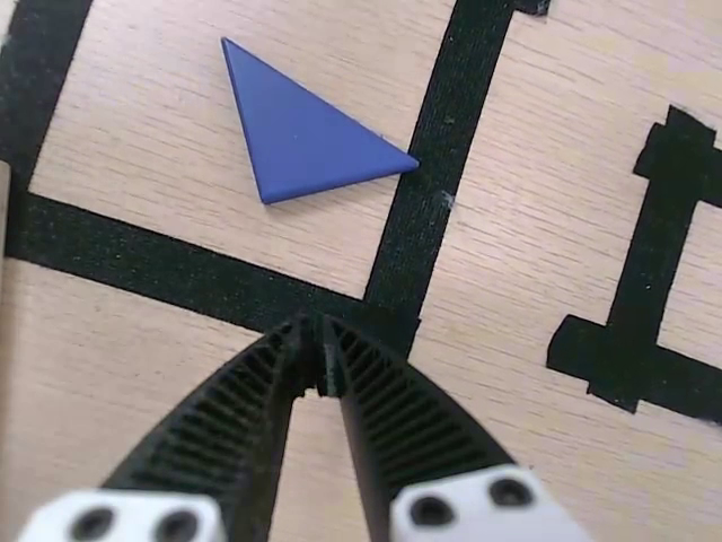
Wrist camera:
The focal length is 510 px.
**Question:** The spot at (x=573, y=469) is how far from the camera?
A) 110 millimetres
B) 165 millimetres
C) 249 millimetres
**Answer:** B

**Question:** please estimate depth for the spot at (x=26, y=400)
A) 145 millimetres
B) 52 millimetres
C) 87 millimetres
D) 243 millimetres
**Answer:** A

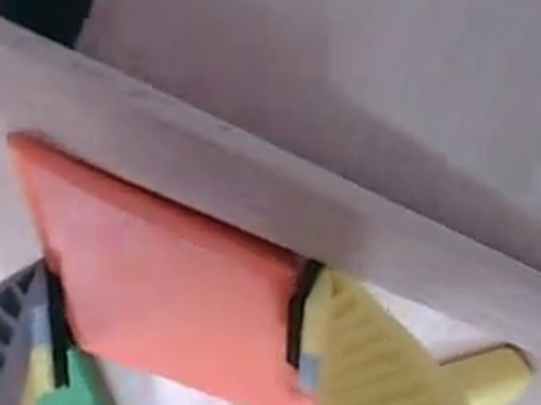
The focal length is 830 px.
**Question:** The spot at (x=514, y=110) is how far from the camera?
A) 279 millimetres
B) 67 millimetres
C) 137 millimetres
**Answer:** C

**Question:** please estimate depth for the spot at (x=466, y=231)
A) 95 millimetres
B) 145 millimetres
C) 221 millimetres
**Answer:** B

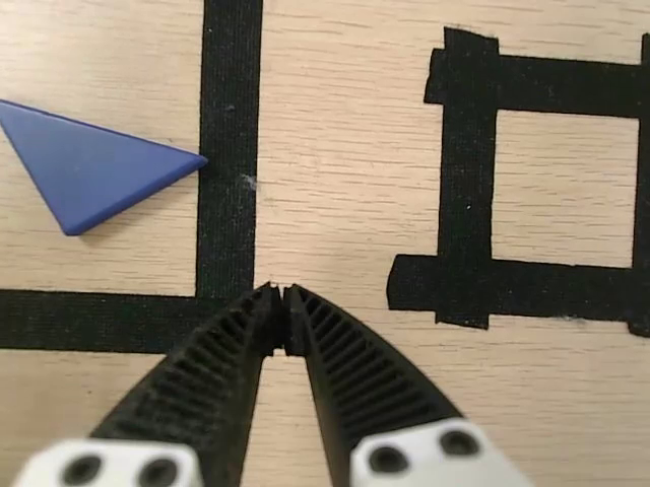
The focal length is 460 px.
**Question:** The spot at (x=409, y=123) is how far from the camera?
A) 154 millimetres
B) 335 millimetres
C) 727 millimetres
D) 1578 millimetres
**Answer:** A

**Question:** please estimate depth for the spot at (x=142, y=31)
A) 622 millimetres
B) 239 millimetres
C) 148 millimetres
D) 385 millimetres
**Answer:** C

